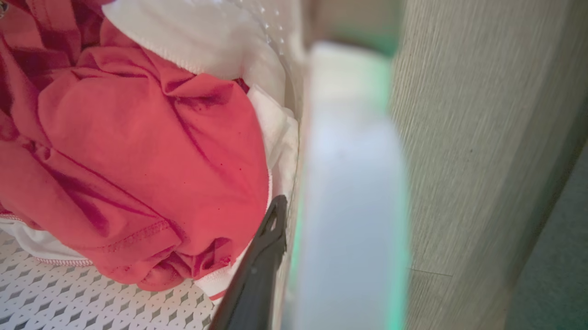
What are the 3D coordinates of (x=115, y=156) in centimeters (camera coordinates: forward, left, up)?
(13.6, 10.8, 0.5)

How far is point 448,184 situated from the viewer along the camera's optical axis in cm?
17.4

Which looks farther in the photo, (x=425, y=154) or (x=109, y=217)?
(x=425, y=154)

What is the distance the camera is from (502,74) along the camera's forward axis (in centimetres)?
15.0

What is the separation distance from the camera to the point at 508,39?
5.70 inches

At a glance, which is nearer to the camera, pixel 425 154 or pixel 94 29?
pixel 94 29

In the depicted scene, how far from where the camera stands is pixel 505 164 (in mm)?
164

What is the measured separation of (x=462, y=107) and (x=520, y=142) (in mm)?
49

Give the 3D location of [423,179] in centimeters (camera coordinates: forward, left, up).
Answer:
(17.6, -10.2, -1.2)

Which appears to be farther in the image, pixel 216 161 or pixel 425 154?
pixel 425 154

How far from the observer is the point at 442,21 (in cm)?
14.9

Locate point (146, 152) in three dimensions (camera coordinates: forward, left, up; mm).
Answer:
(133, 87, 7)

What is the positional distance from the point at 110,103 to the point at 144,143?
33 millimetres

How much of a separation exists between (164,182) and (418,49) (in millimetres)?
189

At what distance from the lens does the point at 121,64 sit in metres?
0.13

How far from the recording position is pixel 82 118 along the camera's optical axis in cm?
13.4

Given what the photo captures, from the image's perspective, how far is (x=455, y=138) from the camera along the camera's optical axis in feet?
0.54

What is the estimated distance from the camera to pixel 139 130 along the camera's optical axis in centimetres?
13.5

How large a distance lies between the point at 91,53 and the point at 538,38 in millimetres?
281

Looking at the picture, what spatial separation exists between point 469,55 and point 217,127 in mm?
173
